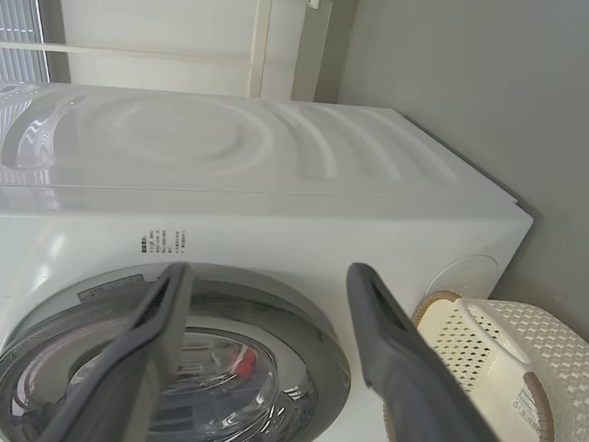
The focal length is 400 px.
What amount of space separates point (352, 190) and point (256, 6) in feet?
3.057

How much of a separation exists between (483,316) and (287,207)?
255mm

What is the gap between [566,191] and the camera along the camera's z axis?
20.33 inches

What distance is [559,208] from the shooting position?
523 millimetres

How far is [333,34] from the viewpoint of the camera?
3.698 ft

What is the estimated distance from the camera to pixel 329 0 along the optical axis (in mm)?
1106

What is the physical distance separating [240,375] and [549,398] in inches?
18.59

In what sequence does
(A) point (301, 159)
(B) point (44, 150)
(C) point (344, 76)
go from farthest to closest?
1. (C) point (344, 76)
2. (A) point (301, 159)
3. (B) point (44, 150)

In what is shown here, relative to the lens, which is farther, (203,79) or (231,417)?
(203,79)

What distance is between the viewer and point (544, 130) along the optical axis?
1.805ft

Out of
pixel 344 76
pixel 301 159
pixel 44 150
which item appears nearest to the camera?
pixel 44 150

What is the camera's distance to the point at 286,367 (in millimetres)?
525

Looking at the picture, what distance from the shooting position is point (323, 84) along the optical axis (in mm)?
1198

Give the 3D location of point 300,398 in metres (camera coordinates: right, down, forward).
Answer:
(0.008, 0.260, 0.564)

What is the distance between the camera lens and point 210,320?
1.367 ft

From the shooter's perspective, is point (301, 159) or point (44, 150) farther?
point (301, 159)

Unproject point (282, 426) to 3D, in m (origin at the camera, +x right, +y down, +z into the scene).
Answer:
(-0.020, 0.324, 0.602)

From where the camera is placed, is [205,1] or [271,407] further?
[205,1]

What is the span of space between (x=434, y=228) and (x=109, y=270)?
37.8 centimetres

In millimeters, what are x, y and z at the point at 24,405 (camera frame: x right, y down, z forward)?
(-330, 226, 436)

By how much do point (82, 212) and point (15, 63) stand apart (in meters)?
1.157

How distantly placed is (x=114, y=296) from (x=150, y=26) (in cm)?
109.2

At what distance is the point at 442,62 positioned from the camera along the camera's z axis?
76.0 cm
